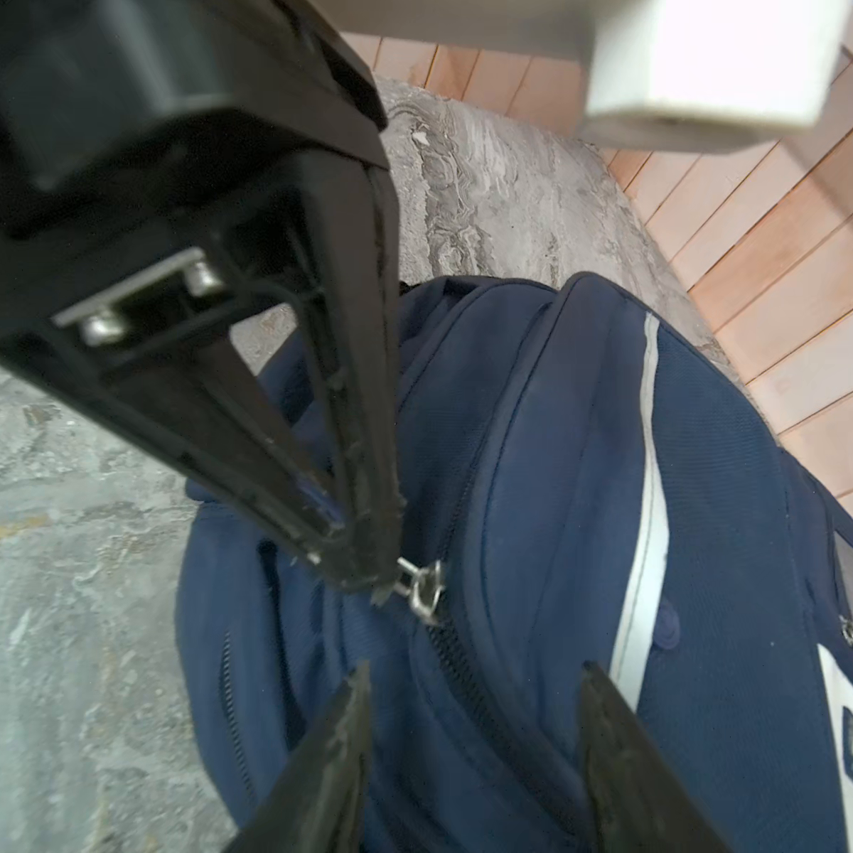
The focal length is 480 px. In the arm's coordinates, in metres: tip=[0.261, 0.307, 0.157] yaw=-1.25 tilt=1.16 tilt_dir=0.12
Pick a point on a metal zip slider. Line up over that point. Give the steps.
Metal zip slider: at (419, 584)
Where the gripper would land: (423, 710)
Gap right in the image ≈ -0.007 m
Gap up in the image ≈ 0.024 m
Image right, in the arm's axes = (cos(yaw), sin(yaw)) = (cos(-1.25), sin(-1.25)) = (0.315, -0.949)
Image up, in the arm's axes = (-sin(yaw), cos(yaw)) = (0.949, 0.315)
Move = gap right × image right + gap up × image up = -0.007 × (0.315, -0.949) + 0.024 × (0.949, 0.315) = (0.021, 0.014) m
Goal = tip + move = (0.261, 0.307) + (0.021, 0.014) = (0.282, 0.321) m
Length of the move = √(0.021² + 0.014²) = 0.025 m
Lined up already (within 0.02 m)? 0.025 ≥ 0.02, so no
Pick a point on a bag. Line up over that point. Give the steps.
Bag: at (642, 543)
Where the gripper would land: (423, 710)
Gap right in the image ≈ 0.066 m
Gap up in the image ≈ 0.044 m
Image right, in the arm's axes = (cos(yaw), sin(yaw)) = (cos(-1.25), sin(-1.25)) = (0.315, -0.949)
Image up, in the arm's axes = (-sin(yaw), cos(yaw)) = (0.949, 0.315)
Move = gap right × image right + gap up × image up = 0.066 × (0.315, -0.949) + 0.044 × (0.949, 0.315) = (0.063, -0.049) m
Goal = tip + move = (0.261, 0.307) + (0.063, -0.049) = (0.324, 0.258) m
Length of the move = √(0.063² + (-0.049)²) = 0.080 m
Lined up already (within 0.02 m)? 0.080 ≥ 0.02, so no
